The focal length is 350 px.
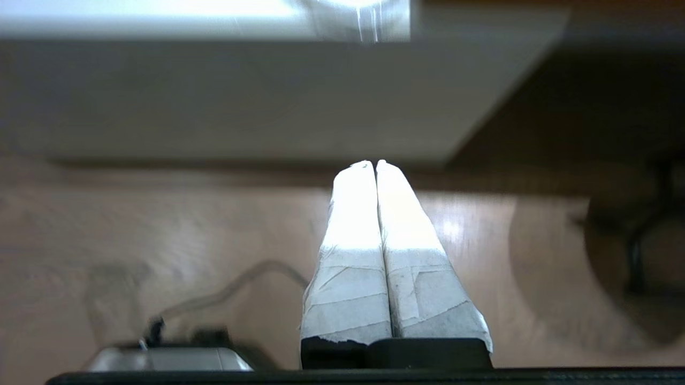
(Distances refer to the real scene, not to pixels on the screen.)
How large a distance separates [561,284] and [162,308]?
1.032 m

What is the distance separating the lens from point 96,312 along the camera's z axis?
88.5 cm

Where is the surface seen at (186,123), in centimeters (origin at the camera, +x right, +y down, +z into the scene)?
(-28.9, -12.7, 62.8)

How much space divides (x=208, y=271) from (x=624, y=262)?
3.565 ft

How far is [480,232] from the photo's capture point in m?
0.902

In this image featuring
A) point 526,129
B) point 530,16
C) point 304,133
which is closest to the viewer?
point 530,16

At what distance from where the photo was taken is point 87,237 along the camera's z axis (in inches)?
36.57

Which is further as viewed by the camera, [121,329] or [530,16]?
[121,329]

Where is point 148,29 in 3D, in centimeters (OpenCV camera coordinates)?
(-21.0, -17.5, 36.5)

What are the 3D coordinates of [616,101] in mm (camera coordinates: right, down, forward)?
(781, -260, 971)

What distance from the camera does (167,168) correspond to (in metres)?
0.964

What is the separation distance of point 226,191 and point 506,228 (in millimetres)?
760

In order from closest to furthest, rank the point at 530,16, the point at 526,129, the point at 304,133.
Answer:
the point at 530,16, the point at 304,133, the point at 526,129

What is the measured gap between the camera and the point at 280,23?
35.7 centimetres

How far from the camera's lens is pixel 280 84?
0.482 metres

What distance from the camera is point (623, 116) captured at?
961 mm

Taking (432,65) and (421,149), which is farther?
(421,149)

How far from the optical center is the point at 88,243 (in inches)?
36.42

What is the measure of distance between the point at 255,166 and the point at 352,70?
581 mm

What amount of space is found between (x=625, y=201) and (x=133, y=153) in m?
1.276

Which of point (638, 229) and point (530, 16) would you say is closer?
point (530, 16)

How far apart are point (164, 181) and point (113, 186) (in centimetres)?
14.6

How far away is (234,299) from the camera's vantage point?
0.884 meters
